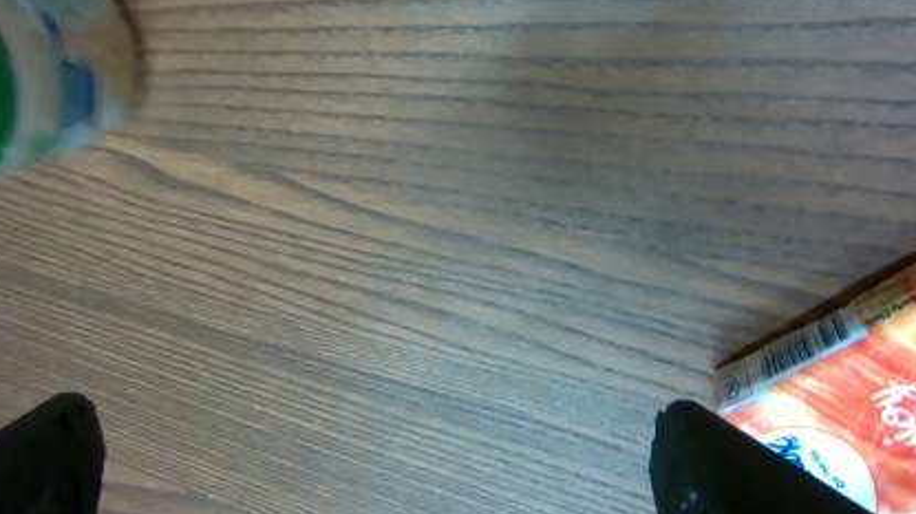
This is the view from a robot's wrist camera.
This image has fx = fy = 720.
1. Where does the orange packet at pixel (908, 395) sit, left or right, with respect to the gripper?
right
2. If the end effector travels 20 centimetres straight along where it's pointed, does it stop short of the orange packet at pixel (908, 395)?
No
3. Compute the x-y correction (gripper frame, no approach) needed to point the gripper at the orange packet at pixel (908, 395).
Right 13.5 centimetres, then down 5.7 centimetres
